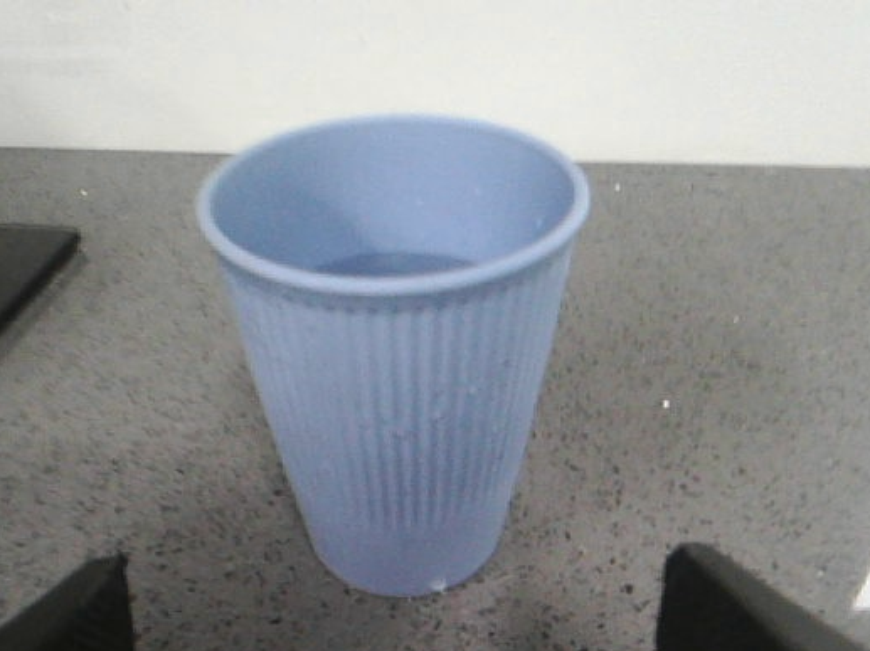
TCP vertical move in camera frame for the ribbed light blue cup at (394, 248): Up
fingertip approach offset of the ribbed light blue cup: 11.2 centimeters
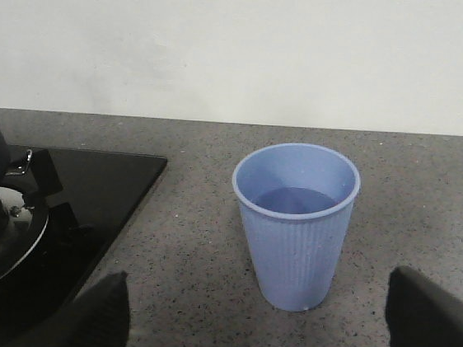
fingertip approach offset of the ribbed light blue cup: 11.9 centimeters
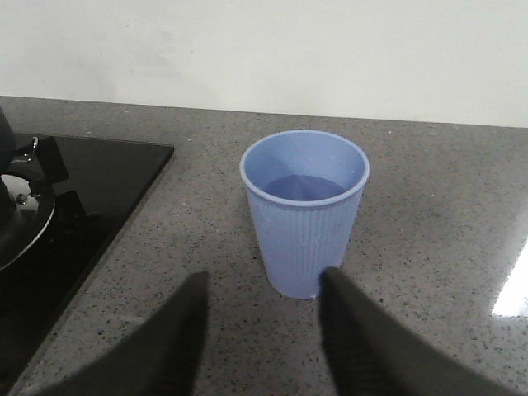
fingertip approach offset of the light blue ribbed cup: 12.2 centimeters
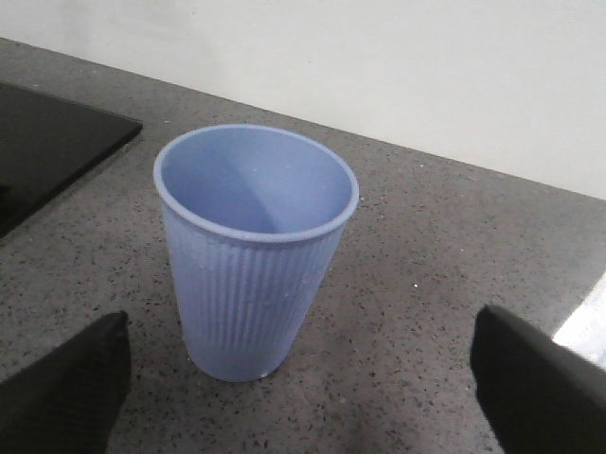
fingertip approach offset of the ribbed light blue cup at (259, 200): 12.7 centimeters
